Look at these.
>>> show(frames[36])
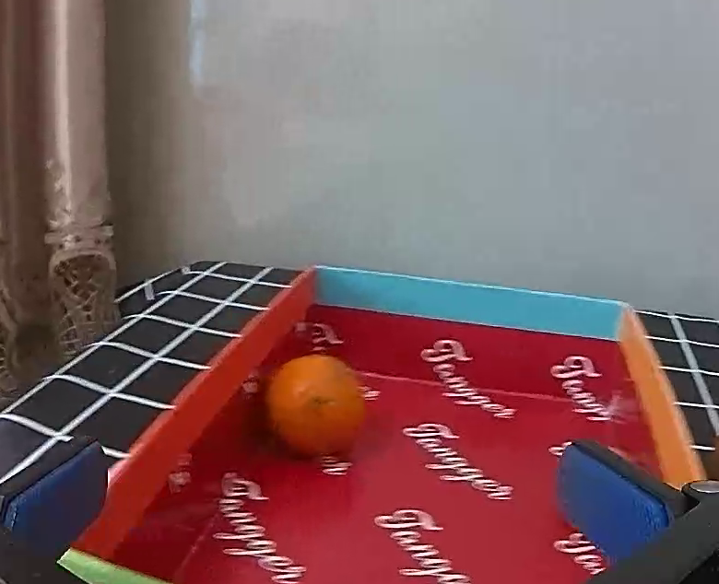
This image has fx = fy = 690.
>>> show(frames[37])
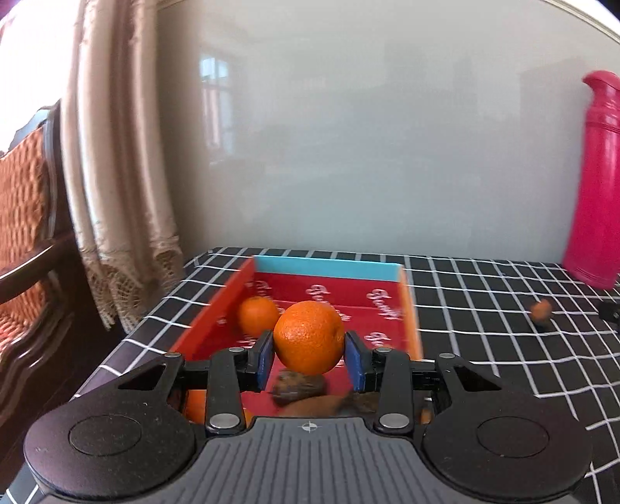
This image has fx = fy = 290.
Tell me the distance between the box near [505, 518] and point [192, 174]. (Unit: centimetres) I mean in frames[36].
42.6
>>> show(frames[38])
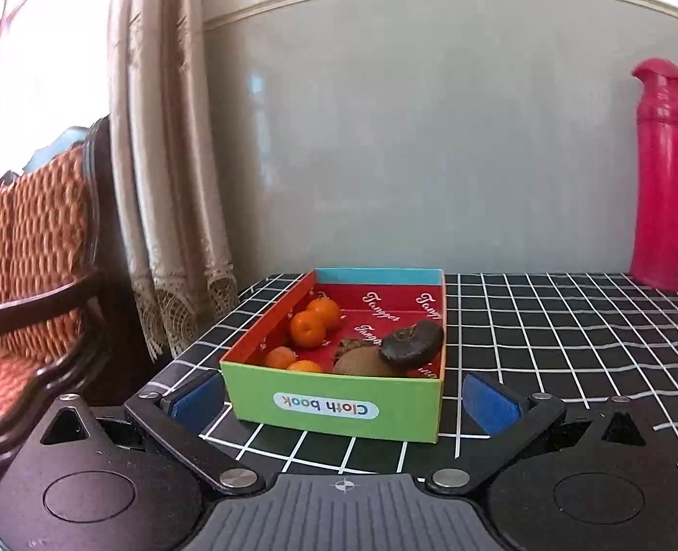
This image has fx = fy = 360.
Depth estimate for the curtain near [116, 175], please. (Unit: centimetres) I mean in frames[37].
40.2
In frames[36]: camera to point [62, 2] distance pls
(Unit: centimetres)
46.7
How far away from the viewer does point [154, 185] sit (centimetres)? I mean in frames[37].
44.7
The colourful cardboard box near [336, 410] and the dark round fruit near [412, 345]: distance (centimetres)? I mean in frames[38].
7.2
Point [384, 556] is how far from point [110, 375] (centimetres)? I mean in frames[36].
19.1
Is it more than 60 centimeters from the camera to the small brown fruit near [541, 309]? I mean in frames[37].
no
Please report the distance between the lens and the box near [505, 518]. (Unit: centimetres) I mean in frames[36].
25.4
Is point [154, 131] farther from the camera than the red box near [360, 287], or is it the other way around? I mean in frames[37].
point [154, 131]
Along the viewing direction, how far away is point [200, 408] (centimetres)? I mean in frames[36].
23.0
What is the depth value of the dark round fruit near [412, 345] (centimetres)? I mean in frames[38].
25.5
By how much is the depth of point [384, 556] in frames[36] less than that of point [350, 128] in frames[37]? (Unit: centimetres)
19.1
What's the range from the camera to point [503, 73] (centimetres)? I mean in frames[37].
31.8
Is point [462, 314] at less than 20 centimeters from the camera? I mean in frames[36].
no
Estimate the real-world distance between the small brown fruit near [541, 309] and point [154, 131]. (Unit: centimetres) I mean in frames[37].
63.3
